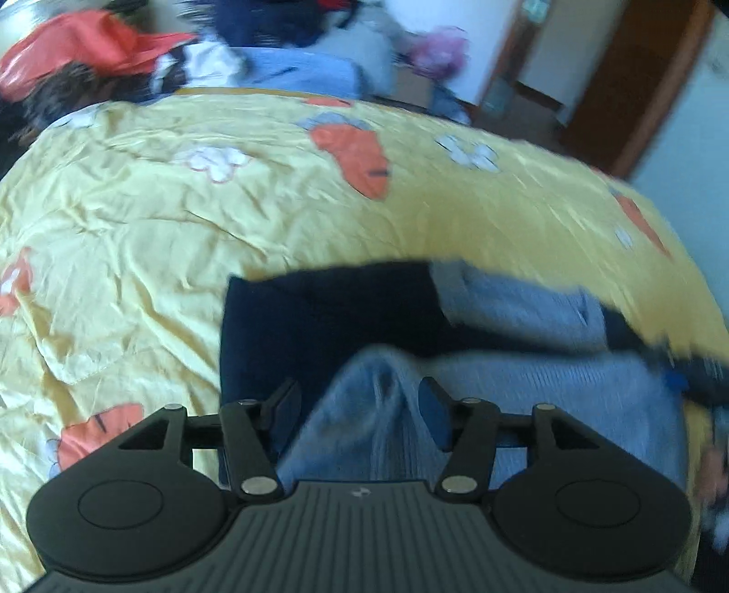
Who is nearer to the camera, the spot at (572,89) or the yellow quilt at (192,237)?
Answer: yellow quilt at (192,237)
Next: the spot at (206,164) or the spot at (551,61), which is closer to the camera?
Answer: spot at (206,164)
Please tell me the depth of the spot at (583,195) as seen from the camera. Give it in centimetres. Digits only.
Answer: 47.7
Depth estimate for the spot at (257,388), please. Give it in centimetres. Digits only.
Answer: 19.3
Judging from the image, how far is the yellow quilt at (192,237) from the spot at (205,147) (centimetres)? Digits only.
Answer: 13.4
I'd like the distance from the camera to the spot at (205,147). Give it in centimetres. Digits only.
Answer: 32.2
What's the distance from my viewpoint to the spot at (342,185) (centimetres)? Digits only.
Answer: 34.1
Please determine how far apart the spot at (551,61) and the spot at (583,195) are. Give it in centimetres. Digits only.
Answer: 368.5
